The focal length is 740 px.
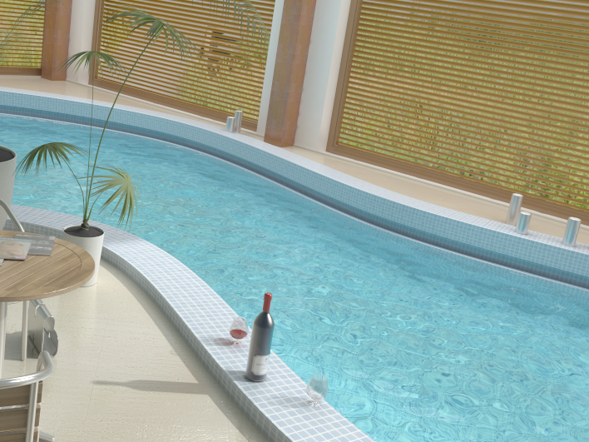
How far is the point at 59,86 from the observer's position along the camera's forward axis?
1201cm

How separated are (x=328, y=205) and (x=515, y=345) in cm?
337

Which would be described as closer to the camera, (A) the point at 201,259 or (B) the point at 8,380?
(B) the point at 8,380

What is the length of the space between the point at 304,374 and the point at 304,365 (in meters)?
0.12

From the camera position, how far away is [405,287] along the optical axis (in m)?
6.14

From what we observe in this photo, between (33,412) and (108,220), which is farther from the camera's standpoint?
(108,220)

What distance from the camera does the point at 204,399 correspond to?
11.4 ft

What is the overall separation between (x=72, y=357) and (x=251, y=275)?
2334 mm

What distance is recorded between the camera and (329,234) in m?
7.24

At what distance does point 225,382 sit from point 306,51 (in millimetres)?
6797

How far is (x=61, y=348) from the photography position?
3.73m

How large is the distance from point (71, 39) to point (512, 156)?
9.69m

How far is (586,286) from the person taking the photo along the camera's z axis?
689 centimetres

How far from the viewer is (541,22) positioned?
8375mm

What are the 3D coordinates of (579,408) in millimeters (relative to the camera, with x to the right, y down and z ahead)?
(1731, 1135, 4577)

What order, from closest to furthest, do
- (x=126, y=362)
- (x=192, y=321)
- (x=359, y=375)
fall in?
(x=126, y=362) → (x=192, y=321) → (x=359, y=375)

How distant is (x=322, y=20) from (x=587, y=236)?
4.24 meters

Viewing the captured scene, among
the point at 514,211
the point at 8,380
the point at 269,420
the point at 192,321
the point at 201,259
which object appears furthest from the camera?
the point at 514,211

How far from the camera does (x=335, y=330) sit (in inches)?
201

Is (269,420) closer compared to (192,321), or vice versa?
(269,420)

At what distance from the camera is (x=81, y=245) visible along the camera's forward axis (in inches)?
173

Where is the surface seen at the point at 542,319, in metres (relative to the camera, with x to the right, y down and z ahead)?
(1.97, 0.78, 5.94)

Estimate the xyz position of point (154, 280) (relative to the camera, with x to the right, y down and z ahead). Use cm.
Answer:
(-87, 36, 456)
